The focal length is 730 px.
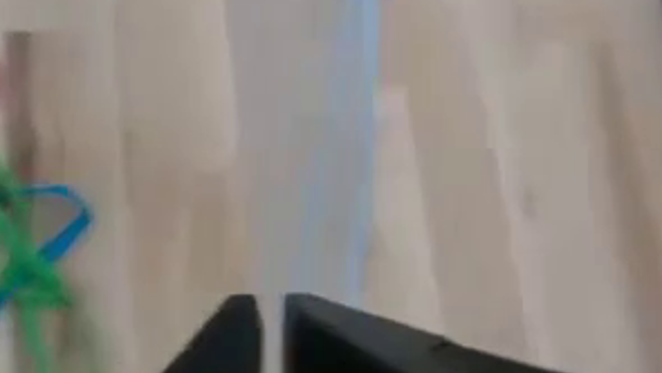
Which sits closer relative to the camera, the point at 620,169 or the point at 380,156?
the point at 380,156

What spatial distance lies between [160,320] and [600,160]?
9.33 inches

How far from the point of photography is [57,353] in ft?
0.787

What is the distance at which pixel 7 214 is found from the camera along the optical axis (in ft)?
0.798

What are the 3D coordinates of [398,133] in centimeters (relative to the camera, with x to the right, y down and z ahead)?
(2.8, -2.3, 33.5)

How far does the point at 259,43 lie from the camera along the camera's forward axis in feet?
1.032

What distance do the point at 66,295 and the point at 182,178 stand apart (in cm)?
6.5

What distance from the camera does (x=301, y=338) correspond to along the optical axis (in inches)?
3.57

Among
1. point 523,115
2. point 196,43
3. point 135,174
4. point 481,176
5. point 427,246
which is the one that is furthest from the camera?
point 523,115

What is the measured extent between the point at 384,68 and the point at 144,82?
0.114 meters

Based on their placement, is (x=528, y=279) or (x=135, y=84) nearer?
(x=135, y=84)

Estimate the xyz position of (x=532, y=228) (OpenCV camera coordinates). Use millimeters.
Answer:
(90, 19, 354)

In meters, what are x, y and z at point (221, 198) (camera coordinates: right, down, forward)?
(-0.044, 0.005, 0.285)

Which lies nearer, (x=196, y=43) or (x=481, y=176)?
(x=196, y=43)

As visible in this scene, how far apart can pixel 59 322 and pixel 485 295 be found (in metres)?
0.183

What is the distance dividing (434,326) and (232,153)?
0.363 ft

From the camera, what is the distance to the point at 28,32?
0.878 ft

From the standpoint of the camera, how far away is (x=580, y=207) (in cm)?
37.0

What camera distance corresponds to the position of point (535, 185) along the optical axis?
362 mm

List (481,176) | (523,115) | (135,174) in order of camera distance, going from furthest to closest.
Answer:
(523,115)
(481,176)
(135,174)

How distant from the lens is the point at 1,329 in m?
0.233

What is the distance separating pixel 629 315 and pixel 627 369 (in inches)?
1.00

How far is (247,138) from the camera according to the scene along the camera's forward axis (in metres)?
0.299
